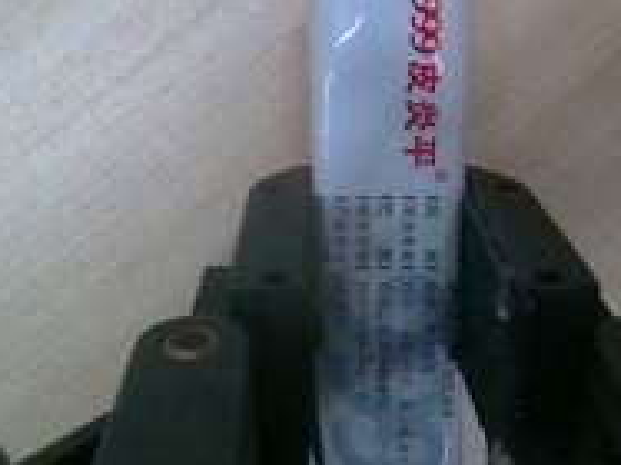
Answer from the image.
depth reading for the surface at (51, 107) - 11.1 centimetres.
sensor-to-surface at (586, 94) distance - 11.7 centimetres.
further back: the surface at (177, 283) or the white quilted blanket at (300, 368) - White quilted blanket not visible.
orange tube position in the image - Can't see any orange tube.
the tube at (393, 197) distance from lens - 8.8 centimetres.
